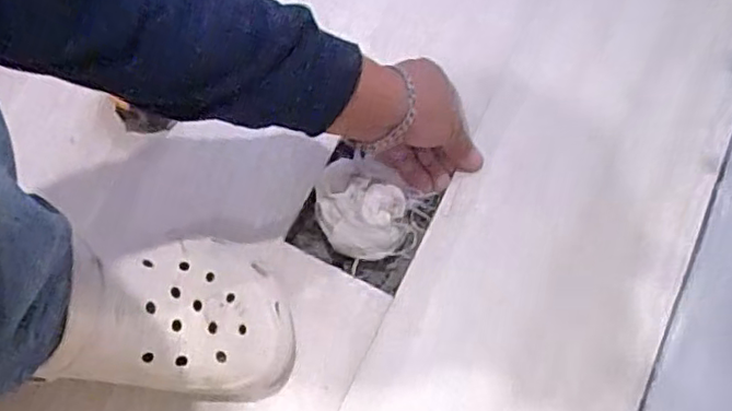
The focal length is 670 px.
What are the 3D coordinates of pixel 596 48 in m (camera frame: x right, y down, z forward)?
(0.209, -0.142, 0.612)

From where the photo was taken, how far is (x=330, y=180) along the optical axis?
53.5cm

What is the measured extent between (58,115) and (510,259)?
15.98 inches

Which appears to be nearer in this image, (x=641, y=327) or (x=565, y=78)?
(x=641, y=327)

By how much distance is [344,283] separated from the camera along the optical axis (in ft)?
1.761

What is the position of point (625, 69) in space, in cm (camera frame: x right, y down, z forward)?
(23.3, -12.3, 60.8)

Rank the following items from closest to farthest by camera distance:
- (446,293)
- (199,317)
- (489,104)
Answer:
1. (199,317)
2. (446,293)
3. (489,104)

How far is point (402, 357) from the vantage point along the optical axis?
516mm

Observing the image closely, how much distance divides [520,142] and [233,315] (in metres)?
0.281

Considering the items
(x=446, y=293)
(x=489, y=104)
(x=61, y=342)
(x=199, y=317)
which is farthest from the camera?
(x=489, y=104)

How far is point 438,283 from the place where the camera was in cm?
53.4

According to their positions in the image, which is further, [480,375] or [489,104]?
[489,104]

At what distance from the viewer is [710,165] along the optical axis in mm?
567

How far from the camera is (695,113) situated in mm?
584

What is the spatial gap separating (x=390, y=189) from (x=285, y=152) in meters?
0.101

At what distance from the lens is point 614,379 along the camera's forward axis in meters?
0.503

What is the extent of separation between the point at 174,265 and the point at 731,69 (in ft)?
1.643

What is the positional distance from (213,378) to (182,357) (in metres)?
0.027

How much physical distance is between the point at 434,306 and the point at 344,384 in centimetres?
9.2

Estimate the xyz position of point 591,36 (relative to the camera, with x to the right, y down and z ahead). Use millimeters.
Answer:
(205, -153, 613)

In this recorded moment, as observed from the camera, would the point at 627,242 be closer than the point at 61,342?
No

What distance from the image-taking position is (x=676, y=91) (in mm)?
594

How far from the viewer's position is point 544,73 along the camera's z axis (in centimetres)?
60.1
